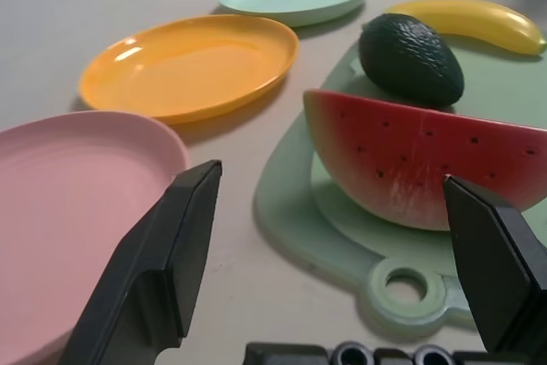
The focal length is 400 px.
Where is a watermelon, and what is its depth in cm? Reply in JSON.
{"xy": [440, 154], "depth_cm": 18.6}
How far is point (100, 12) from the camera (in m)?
0.563
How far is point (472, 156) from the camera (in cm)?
18.1
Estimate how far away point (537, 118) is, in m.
0.279
